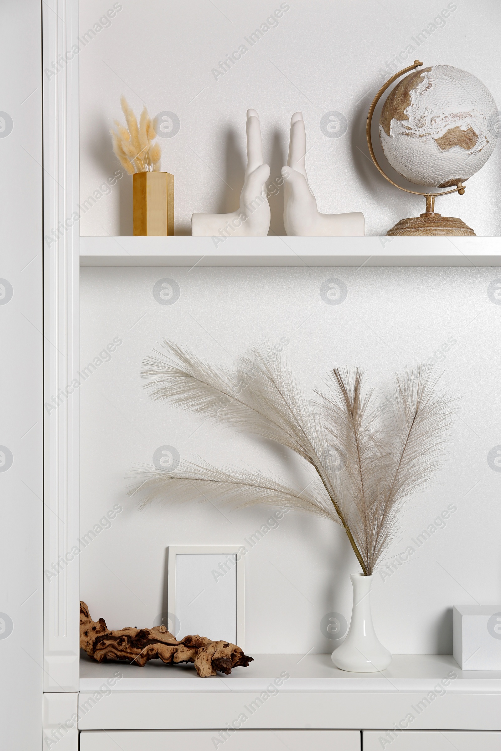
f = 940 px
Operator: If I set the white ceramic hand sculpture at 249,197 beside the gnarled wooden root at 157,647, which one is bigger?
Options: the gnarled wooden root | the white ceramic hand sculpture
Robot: the gnarled wooden root
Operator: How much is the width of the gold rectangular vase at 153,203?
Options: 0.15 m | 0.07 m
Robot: 0.07 m
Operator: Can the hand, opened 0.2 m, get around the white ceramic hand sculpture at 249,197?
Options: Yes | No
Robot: Yes
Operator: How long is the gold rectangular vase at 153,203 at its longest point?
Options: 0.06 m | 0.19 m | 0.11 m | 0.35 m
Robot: 0.11 m
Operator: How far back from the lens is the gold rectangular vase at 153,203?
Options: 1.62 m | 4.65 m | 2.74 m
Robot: 1.62 m
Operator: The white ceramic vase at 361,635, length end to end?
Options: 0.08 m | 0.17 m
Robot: 0.17 m
